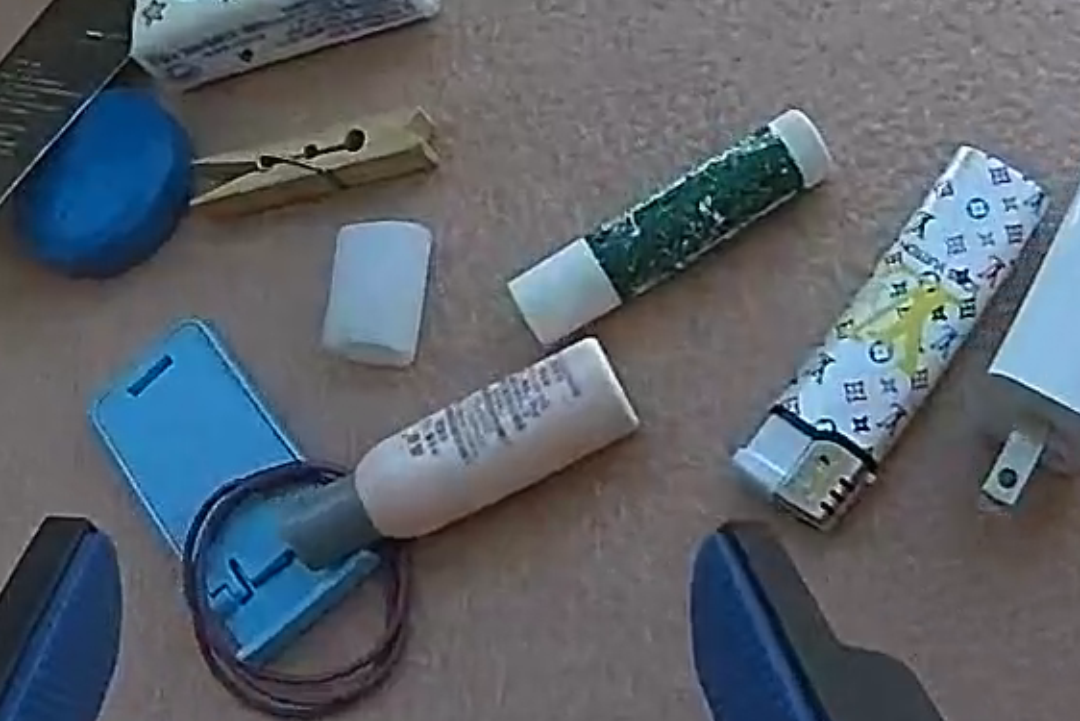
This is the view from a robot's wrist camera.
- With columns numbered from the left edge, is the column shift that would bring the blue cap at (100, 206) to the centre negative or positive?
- Positive.
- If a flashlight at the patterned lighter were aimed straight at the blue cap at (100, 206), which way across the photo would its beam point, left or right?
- Left.
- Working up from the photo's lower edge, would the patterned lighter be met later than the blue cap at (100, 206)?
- No.
